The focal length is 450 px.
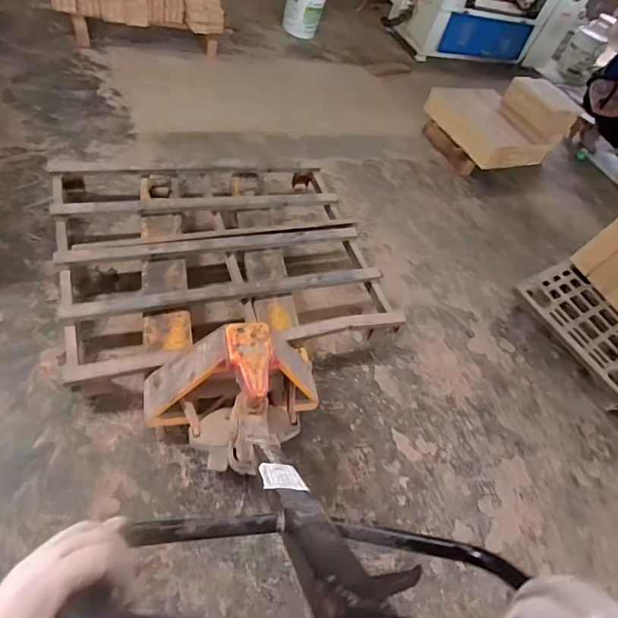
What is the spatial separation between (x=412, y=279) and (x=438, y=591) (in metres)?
1.264

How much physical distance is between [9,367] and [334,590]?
1.391m

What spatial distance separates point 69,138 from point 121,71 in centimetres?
70.2

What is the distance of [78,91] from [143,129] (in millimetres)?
358

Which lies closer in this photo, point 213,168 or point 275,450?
point 275,450

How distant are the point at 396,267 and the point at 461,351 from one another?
50.1 cm

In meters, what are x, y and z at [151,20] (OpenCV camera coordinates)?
(-0.844, -1.543, 2.393)

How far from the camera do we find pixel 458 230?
2.366 m

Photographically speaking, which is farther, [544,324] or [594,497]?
[544,324]

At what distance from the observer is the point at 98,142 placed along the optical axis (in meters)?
2.071

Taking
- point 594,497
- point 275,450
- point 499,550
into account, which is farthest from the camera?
point 594,497

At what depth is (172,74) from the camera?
8.138 feet

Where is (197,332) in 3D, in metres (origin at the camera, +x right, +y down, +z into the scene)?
(-0.377, 0.081, 1.513)

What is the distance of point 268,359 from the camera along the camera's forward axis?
1124 mm

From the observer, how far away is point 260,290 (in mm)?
1666

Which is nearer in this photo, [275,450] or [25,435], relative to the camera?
[275,450]

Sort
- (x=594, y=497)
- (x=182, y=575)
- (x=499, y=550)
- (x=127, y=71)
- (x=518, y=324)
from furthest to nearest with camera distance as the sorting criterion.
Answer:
1. (x=127, y=71)
2. (x=518, y=324)
3. (x=594, y=497)
4. (x=499, y=550)
5. (x=182, y=575)

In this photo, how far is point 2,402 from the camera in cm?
130.5

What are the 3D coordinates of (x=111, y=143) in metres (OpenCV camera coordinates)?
(-0.935, -0.784, 2.112)

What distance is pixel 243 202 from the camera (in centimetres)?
186.2

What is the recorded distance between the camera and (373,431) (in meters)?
1.583

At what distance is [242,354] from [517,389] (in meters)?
1.275

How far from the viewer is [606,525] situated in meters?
1.562
